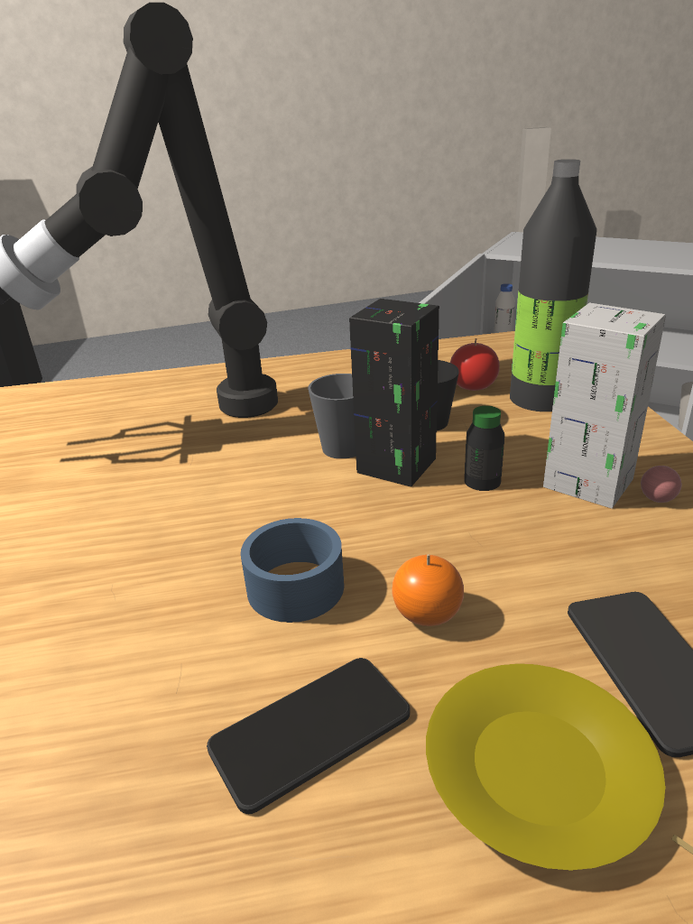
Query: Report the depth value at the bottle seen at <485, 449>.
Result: Looks like 737 mm.
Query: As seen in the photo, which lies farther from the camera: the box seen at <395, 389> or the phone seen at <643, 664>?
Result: The box, I'd say.
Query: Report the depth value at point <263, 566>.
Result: Roughly 653 mm.
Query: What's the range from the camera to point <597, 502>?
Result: The depth is 729 mm.
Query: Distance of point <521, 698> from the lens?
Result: Depth: 507 mm.
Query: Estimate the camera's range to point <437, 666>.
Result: 549 mm or so.
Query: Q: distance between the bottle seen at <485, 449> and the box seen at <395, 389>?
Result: Approximately 119 mm.
